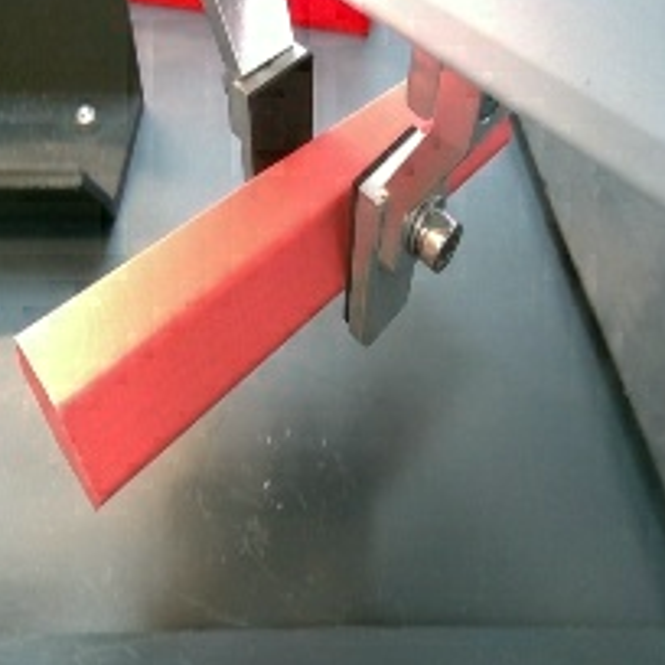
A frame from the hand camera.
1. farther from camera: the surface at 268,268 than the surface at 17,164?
no
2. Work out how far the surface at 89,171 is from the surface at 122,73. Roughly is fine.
around 54 mm
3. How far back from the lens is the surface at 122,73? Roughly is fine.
around 266 mm
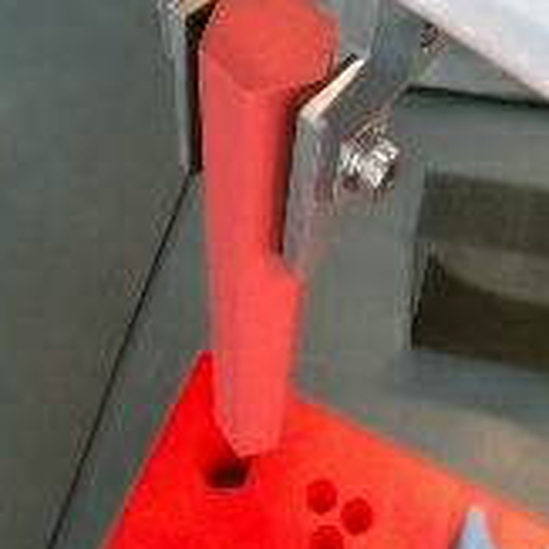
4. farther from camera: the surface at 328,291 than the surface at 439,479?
yes
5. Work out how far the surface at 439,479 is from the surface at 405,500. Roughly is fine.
around 21 mm
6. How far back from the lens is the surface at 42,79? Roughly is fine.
around 389 mm
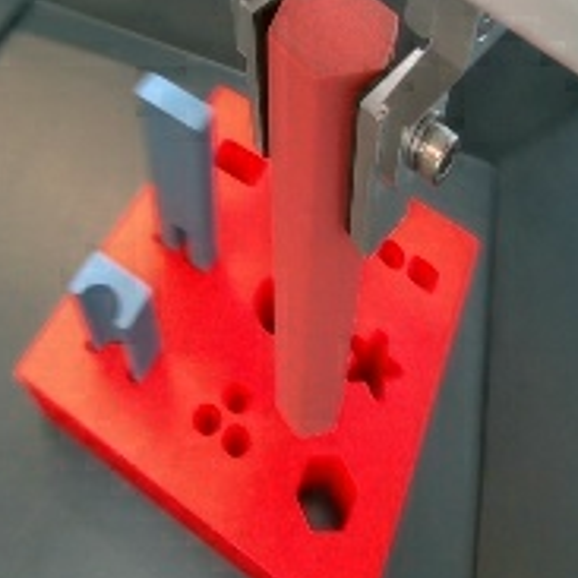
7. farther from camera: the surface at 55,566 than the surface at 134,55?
no
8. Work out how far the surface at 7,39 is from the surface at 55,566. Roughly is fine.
around 382 mm
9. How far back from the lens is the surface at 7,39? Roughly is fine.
around 483 mm
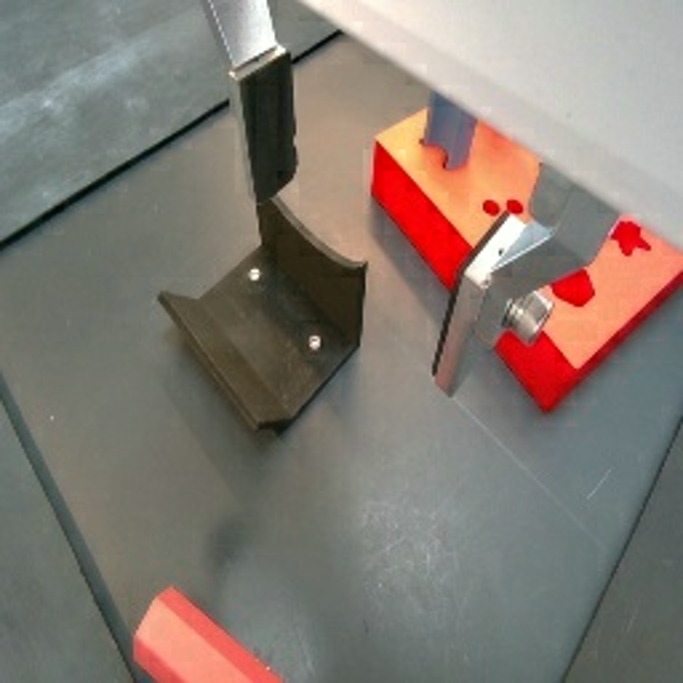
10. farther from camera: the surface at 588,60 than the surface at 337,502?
no
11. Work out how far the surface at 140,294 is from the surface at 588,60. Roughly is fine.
around 369 mm
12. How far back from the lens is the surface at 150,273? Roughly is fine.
around 375 mm
